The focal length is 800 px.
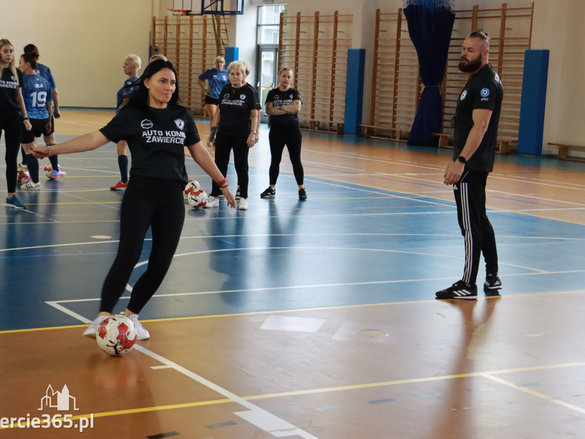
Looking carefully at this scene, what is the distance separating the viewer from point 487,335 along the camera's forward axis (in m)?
4.90

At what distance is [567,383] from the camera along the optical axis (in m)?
4.08

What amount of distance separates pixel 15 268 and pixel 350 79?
17.4 meters

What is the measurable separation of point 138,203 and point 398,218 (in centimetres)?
554

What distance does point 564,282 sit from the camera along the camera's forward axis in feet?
21.0

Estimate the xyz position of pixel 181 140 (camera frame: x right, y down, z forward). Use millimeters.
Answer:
(-603, -433, 4333)

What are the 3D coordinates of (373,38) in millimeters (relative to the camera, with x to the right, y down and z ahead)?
(2278, -5073, 22437)

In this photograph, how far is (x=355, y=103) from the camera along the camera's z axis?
2256 cm

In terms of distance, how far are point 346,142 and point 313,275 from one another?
1431cm

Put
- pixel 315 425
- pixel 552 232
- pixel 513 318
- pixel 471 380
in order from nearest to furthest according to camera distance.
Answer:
1. pixel 315 425
2. pixel 471 380
3. pixel 513 318
4. pixel 552 232

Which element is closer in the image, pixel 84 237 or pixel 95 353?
pixel 95 353

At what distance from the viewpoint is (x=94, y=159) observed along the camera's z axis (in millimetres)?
14183

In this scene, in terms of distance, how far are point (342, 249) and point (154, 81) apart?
3.51m

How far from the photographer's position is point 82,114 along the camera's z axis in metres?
26.6

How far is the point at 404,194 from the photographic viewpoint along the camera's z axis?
38.1 ft

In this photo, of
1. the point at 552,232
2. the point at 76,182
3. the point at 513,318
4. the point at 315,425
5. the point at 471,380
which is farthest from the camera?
the point at 76,182

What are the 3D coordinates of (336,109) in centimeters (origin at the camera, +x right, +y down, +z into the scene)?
(132, -327, 2377)

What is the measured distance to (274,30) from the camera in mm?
26713

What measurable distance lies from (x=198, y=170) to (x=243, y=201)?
143 inches

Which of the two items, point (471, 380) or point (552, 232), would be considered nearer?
point (471, 380)

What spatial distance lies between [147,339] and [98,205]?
5.10 meters

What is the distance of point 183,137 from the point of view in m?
4.34

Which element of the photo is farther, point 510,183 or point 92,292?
point 510,183
